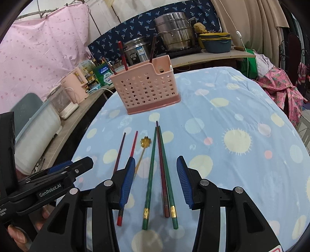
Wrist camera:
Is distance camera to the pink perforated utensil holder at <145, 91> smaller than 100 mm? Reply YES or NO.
NO
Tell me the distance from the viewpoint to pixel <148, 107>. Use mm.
384
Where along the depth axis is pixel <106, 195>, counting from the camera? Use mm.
64
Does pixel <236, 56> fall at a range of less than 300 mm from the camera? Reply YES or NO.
NO
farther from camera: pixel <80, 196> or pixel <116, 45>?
pixel <116, 45>
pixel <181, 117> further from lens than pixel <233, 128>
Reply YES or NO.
YES
